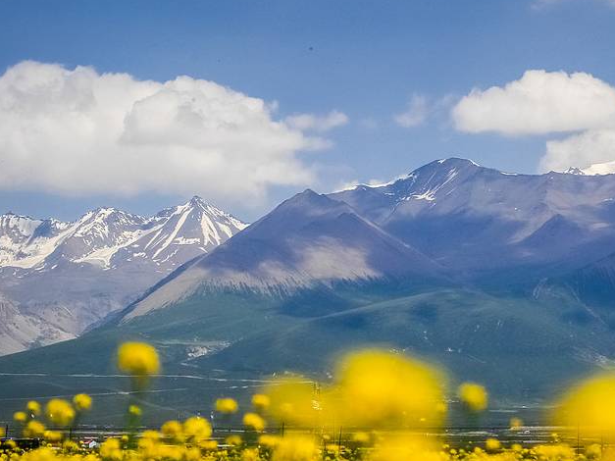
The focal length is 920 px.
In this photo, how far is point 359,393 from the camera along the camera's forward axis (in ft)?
58.9

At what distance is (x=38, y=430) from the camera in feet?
63.8

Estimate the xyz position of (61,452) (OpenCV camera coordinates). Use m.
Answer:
(-5.96, 5.41, 22.62)

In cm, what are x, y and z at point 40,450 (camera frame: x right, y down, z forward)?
(-434, 360, 1522)

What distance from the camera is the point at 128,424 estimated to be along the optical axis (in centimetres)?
1610

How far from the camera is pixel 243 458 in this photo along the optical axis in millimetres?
18622

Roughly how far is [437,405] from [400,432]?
190 inches

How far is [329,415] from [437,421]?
295 cm

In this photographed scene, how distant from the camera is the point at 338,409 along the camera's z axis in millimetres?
19615

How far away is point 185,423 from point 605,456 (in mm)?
9150

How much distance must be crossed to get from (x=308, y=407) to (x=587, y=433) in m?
6.86

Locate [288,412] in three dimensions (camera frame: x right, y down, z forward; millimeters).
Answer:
(-397, 3952, 19910)

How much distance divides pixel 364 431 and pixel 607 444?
600 centimetres

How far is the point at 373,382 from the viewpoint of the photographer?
18570 millimetres

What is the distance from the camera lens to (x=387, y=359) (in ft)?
72.8

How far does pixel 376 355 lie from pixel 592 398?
525cm

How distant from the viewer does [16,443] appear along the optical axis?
96.1 ft

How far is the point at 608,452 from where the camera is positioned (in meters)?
19.7
